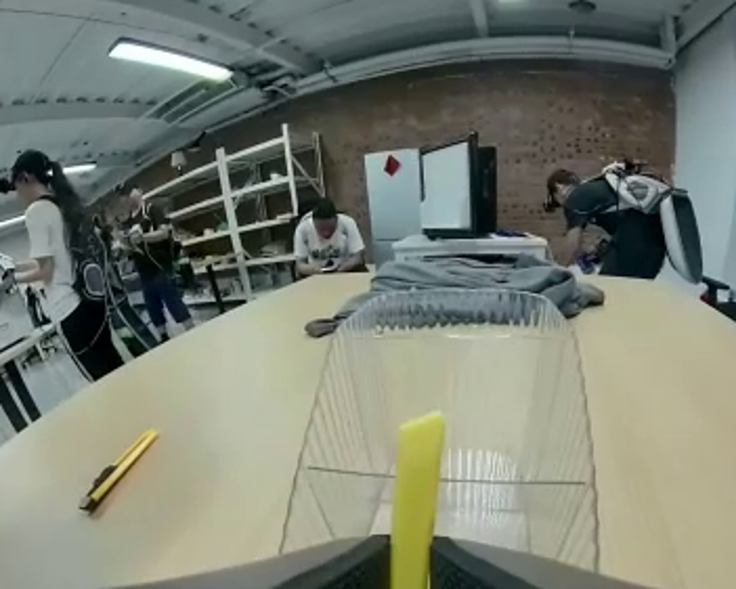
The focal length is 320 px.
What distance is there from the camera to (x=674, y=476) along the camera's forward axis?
0.127 m

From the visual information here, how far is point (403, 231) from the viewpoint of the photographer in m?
3.269

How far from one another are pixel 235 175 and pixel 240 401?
4746 millimetres

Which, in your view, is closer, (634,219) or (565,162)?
(634,219)

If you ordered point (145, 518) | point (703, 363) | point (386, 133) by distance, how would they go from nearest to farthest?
point (145, 518), point (703, 363), point (386, 133)

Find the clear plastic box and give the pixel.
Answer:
[456,405]

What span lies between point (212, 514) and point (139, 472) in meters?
0.104

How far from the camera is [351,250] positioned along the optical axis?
258.1 centimetres

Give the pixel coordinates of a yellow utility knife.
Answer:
(418,522)

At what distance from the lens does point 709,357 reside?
0.260m

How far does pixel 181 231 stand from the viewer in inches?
190.07

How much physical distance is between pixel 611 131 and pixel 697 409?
372.1 cm

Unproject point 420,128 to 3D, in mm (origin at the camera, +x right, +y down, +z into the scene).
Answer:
(529, -1861, 3503)

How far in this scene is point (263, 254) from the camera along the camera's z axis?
4.367 meters

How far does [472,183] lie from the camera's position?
1391 mm

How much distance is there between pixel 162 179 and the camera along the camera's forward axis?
4.649 metres

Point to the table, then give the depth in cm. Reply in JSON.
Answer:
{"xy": [225, 399], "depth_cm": 32.0}

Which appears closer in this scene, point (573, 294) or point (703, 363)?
point (703, 363)

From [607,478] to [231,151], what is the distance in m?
5.346

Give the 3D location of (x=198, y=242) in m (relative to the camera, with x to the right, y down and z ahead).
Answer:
(-2.453, -0.836, 4.587)
